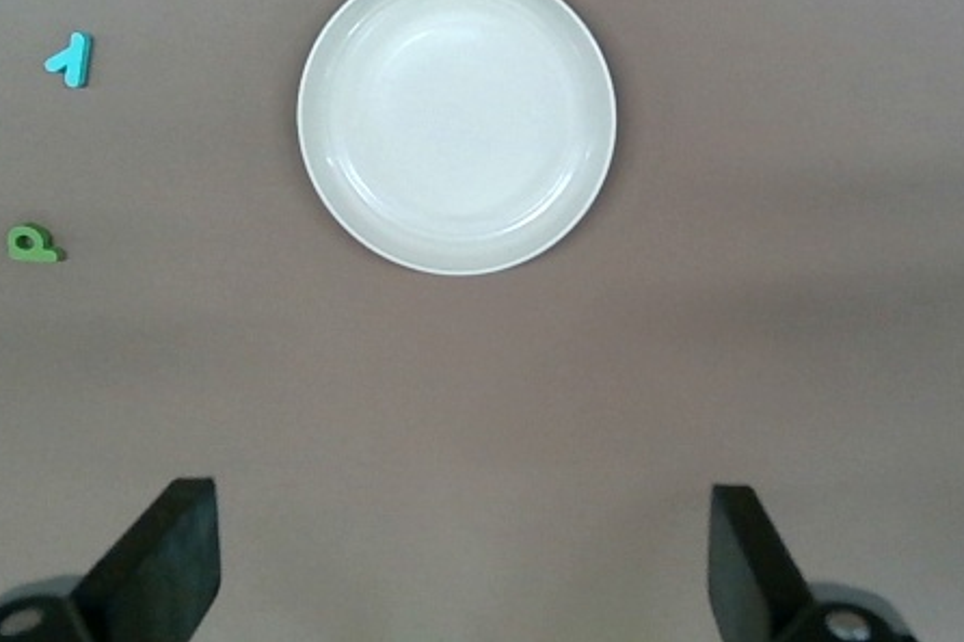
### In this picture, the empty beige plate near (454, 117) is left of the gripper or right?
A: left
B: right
A

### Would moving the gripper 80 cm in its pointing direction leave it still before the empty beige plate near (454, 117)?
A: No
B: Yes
A

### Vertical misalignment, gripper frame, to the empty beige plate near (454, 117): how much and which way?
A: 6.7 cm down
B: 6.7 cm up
B

